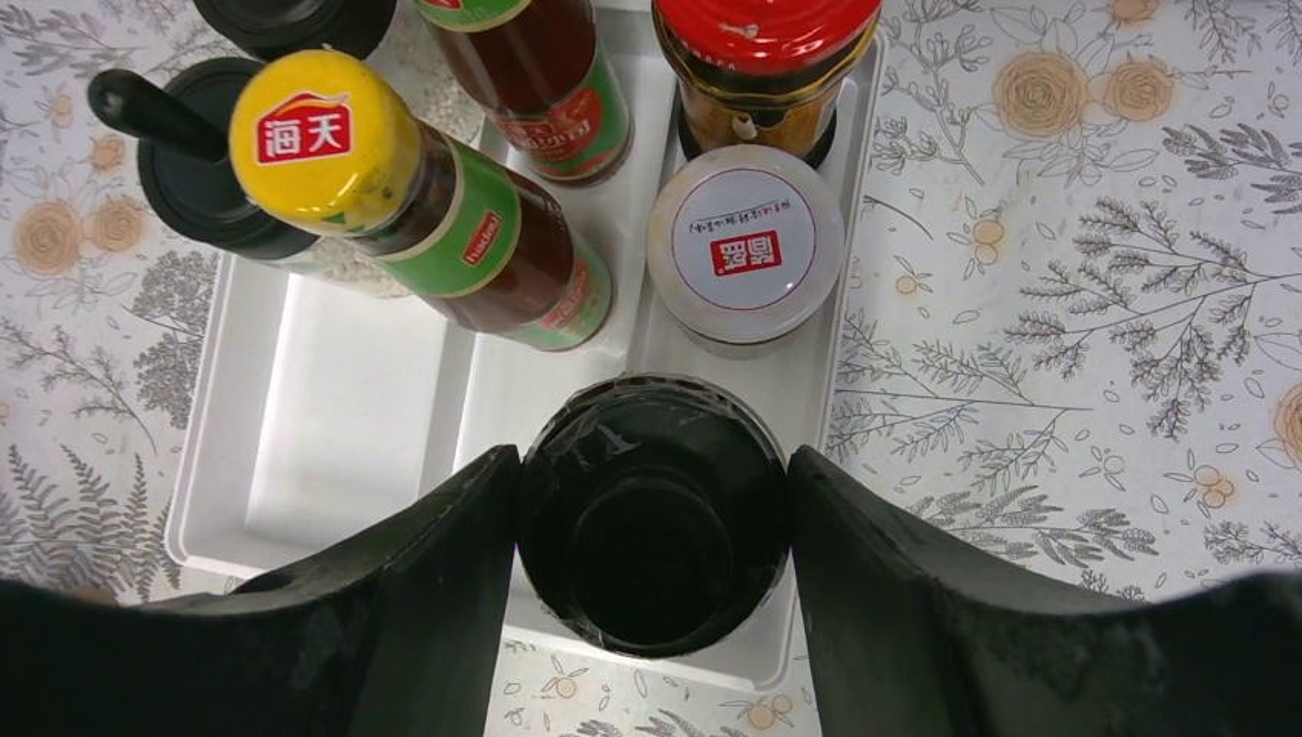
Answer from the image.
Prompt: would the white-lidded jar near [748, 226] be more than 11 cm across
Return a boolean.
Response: false

